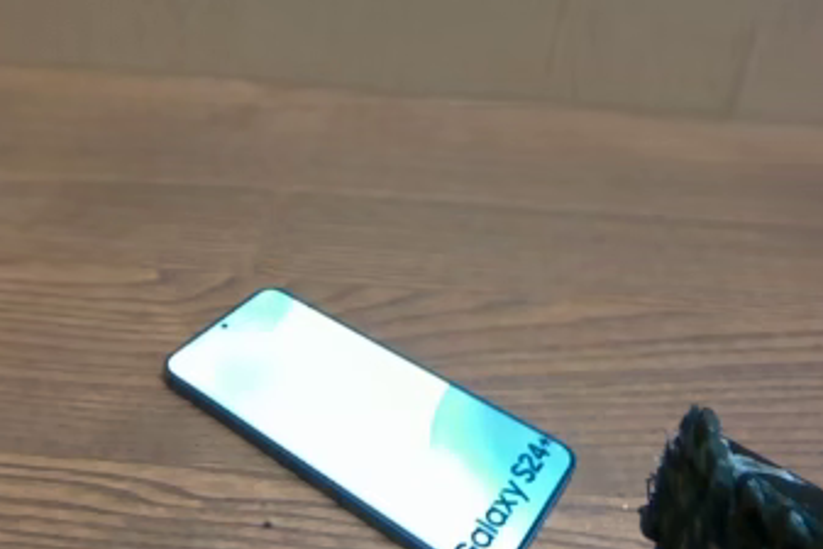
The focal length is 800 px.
Along the tool's pointing axis, how far past the tip is the phone at [426, 457]? Answer in a sentence. -> The remaining forward travel before the fingers are even with the phone at [426, 457] is 5.9 inches.
Lateral shift needed to align the end effector with the phone at [426, 457]? Answer in a sentence. -> Centering the tool tip on the phone at [426, 457] calls for a sideways translation of 1.9 inches right.
